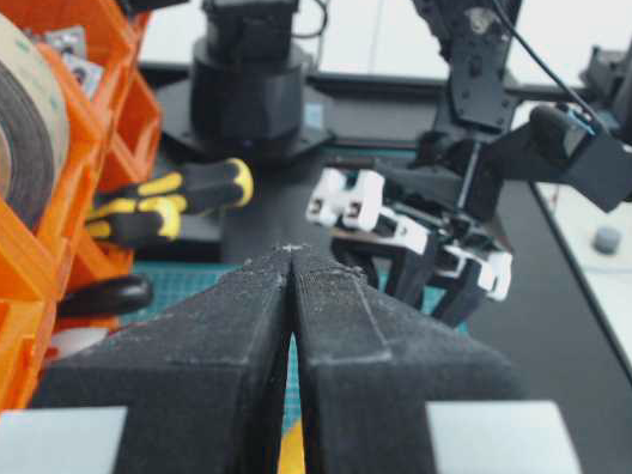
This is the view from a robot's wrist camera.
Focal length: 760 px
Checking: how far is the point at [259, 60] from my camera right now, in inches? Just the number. 28.4
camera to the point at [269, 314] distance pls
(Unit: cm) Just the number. 7.9
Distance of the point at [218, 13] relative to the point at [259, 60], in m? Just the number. 0.064
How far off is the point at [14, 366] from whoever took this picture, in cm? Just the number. 26.4
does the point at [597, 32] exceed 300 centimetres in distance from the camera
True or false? false
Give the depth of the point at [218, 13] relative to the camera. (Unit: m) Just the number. 0.678
